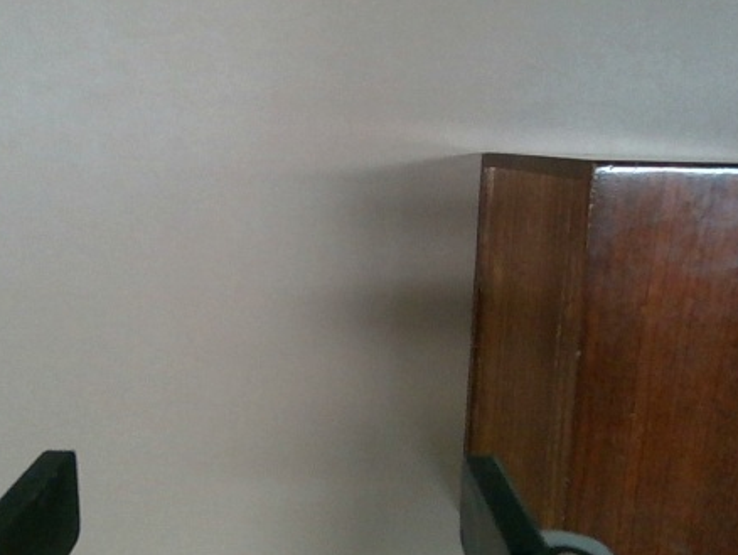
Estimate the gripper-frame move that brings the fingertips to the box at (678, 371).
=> 23.1 cm right, 3.5 cm down, 22.3 cm forward
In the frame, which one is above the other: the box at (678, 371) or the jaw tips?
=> The box at (678, 371)
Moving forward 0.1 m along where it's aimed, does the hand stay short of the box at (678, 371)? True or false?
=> True
